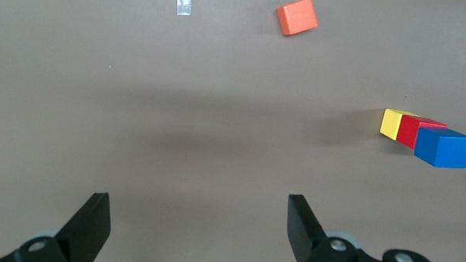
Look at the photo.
- wrist-cam TCP alignment to the orange cube @ [297, 16] (centimetres): 14.0 right; 14.9 up
- forward reach from the fingertips to the orange cube @ [297, 16] (centimetres): 35.5
